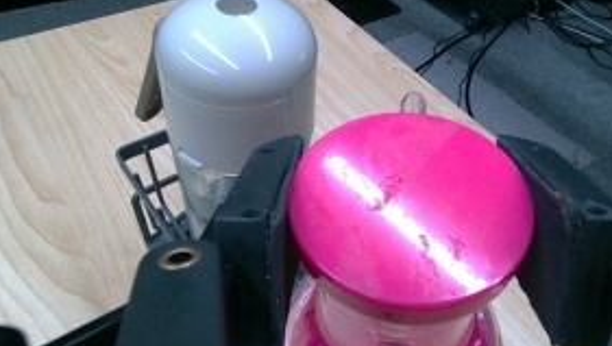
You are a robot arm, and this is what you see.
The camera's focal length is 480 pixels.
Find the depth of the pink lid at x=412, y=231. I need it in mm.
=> 69mm.
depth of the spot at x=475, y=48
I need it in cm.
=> 159cm.
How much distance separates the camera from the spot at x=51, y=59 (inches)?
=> 18in.
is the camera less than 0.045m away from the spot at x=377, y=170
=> No.
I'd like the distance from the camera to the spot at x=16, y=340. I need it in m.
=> 0.06m.
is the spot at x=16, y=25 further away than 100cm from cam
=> Yes.
